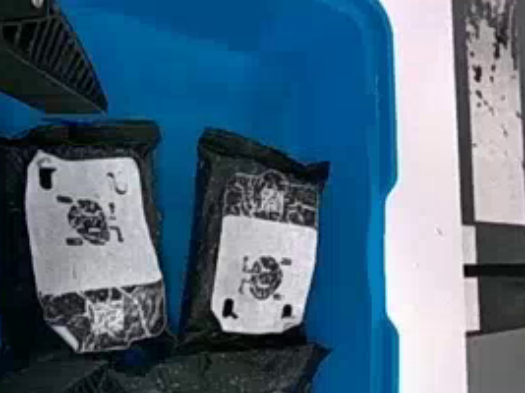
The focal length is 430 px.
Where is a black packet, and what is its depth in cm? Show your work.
Location: (258, 189)
Edges: (244, 347), (264, 145)
Span in pixels = sqrt((264 - 244)^2 + (347 - 145)^2) = 203 px
True span ≈ 11.3 cm
Distance = focal length * true span / span in pixels = 430 * 11.3 / 203 = 23.9 cm
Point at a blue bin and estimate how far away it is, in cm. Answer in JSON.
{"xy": [270, 69], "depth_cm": 29.4}
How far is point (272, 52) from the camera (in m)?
0.286
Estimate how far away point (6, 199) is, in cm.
18.4
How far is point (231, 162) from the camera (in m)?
0.231
